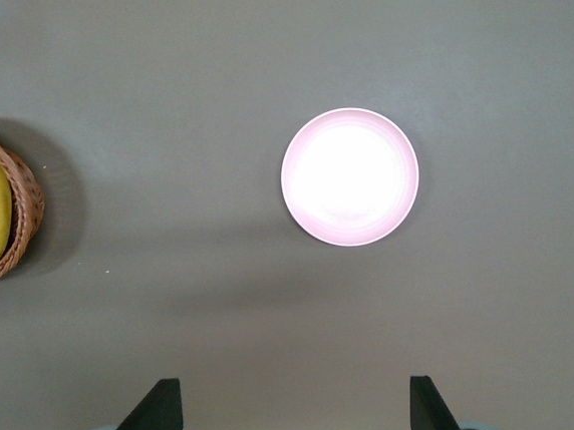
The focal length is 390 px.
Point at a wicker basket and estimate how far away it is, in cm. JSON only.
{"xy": [28, 200], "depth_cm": 54.3}
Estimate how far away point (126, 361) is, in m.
0.653
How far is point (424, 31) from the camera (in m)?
0.530
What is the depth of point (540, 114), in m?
0.545
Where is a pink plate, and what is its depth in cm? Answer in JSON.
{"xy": [349, 170], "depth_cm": 56.6}
